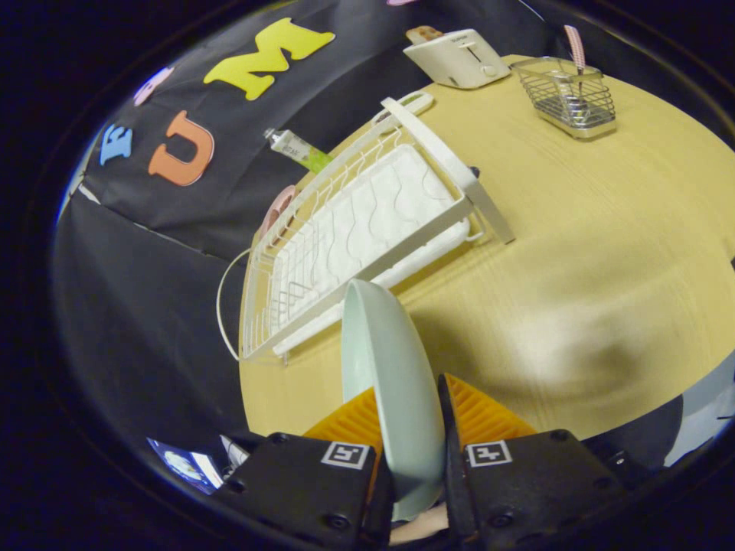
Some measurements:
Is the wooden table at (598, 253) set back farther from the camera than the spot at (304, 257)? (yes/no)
no
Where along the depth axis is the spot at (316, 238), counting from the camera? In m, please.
approx. 0.439 metres
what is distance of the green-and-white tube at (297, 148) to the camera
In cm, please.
approx. 47.0 centimetres
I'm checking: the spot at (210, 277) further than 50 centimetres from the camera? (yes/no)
yes
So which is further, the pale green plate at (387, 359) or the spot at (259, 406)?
the spot at (259, 406)
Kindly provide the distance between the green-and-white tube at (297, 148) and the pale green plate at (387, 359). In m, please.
approx. 0.552 metres
